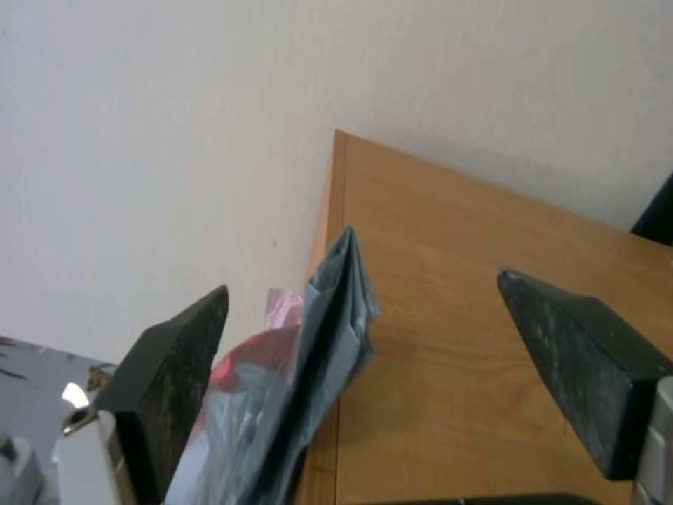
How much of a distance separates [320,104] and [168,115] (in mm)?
177

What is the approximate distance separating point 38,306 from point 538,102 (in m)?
0.734

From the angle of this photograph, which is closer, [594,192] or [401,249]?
[401,249]

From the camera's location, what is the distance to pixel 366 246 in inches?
10.05

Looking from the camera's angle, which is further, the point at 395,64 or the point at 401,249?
the point at 395,64

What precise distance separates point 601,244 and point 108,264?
637mm

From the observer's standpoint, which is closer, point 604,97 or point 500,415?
point 500,415

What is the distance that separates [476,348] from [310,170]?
0.264 metres

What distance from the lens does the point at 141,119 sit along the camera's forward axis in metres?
0.399

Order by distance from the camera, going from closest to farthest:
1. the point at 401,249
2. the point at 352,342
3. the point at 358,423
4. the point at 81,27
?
1. the point at 352,342
2. the point at 358,423
3. the point at 401,249
4. the point at 81,27

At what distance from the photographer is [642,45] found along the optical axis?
0.353m

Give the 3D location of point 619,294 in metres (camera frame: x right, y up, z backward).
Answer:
(0.264, -0.028, -0.316)

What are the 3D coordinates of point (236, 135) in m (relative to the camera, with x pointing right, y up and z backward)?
(-0.118, 0.105, -0.403)

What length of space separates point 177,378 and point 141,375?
11 mm

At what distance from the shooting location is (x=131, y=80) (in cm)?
38.0

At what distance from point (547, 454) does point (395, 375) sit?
8.8 cm

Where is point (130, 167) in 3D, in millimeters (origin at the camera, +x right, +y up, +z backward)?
(-258, 81, -426)

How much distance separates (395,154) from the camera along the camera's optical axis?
379mm

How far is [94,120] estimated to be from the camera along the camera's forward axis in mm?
400

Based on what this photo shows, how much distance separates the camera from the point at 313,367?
0.139 metres

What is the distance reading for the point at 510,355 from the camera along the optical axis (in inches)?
8.80

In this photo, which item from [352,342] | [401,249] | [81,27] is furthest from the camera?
[81,27]

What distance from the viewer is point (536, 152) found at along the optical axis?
1.324 feet
